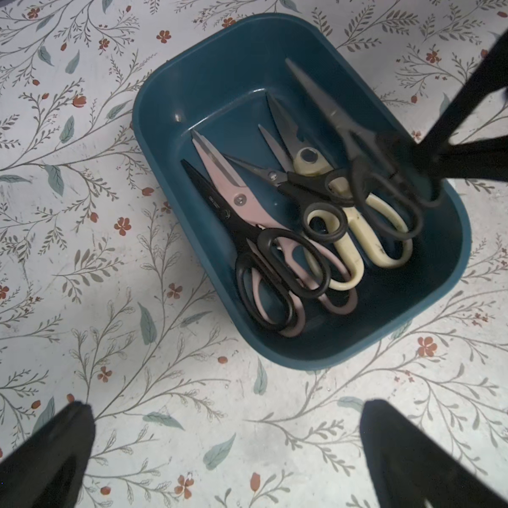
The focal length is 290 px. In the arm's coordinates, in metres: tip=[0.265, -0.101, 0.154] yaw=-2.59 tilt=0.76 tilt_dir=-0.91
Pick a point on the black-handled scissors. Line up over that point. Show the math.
Black-handled scissors: pixel (250, 238)
Going straight down, the gripper lands at: (242, 371)
Offset right in the image ≈ 0.011 m
Offset up in the image ≈ 0.099 m
Image right, in the arm's axes = (cos(yaw), sin(yaw)) = (cos(-2.59), sin(-2.59)) = (-0.852, -0.524)
Image up, in the arm's axes = (-sin(yaw), cos(yaw)) = (0.524, -0.852)
Move = offset right × image right + offset up × image up = 0.011 × (-0.852, -0.524) + 0.099 × (0.524, -0.852) = (0.043, -0.090) m
Goal = tip + move = (0.265, -0.101) + (0.043, -0.090) = (0.308, -0.191) m
Distance to move = √(0.043² + (-0.090)²) = 0.100 m
Lined up to begin with (within 0.02 m)? 0.100 ≥ 0.02, so no
